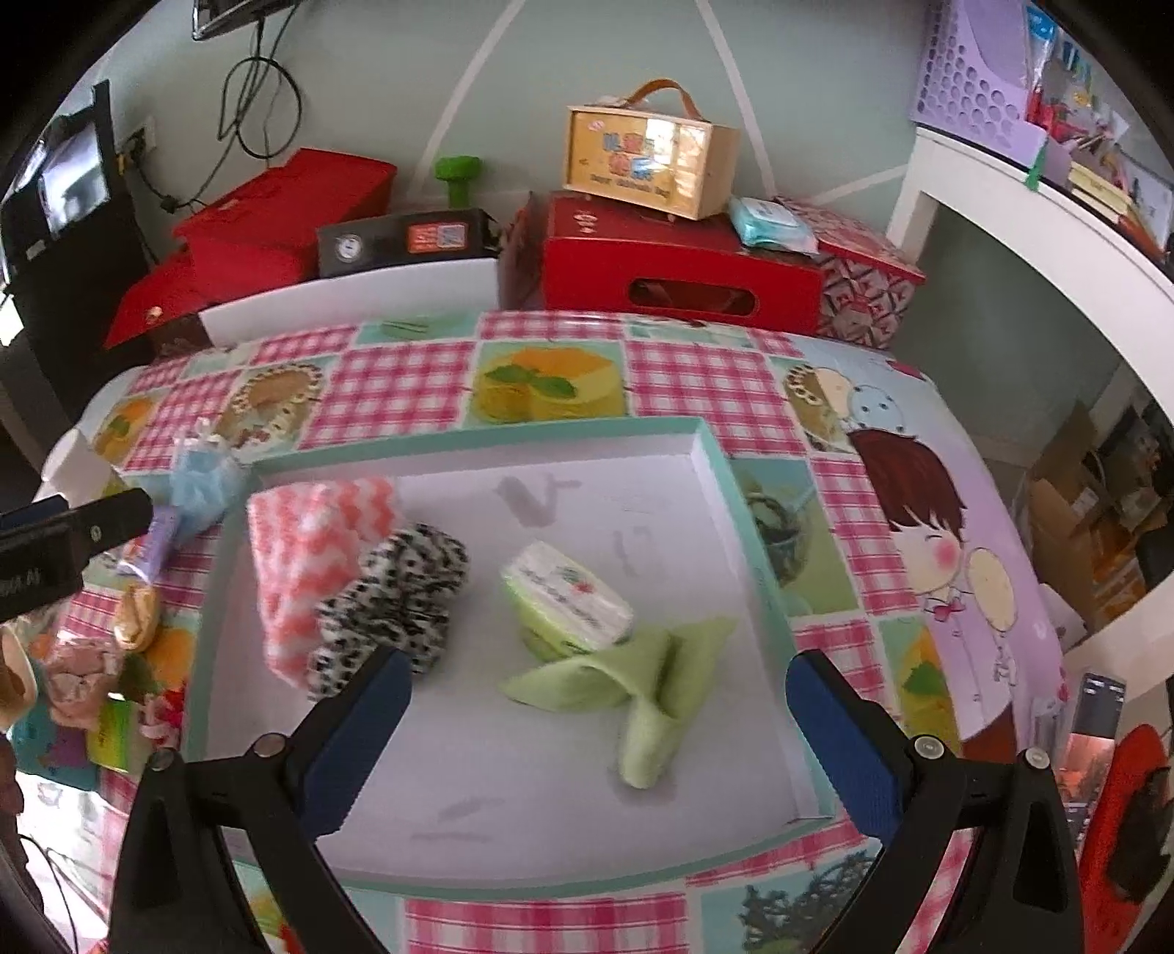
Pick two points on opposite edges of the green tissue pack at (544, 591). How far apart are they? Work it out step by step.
Real span ≈ 4.4 cm
Edges: (513, 560), (601, 648)
Span in the image = √((601 - 513)² + (648 - 560)²) = 124 px
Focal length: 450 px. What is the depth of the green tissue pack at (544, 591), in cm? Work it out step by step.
Depth = focal length · real span / span in the image = 450 · 4.4 / 124 = 16.0 cm
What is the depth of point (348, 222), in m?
0.34
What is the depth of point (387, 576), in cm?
16.6
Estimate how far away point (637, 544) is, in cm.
24.3
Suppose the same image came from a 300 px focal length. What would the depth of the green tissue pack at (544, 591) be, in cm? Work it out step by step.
Depth = focal length · real span / span in the image = 300 · 4.4 / 124 = 10.6 cm
